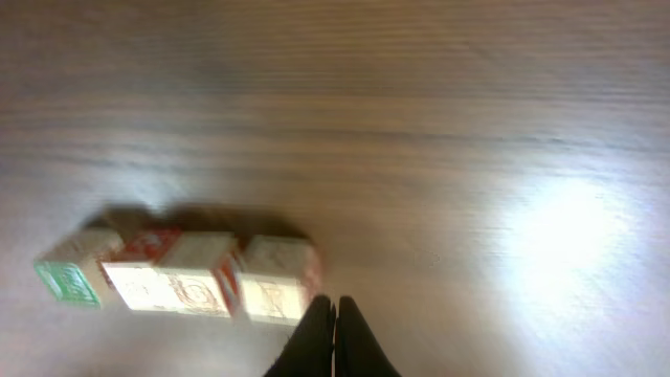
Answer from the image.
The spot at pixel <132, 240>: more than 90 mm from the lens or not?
Yes.

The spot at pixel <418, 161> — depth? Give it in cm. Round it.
15 cm.

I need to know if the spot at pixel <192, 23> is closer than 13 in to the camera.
Yes.

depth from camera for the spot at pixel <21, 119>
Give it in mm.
171 mm.

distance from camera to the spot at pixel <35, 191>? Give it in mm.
195 mm.

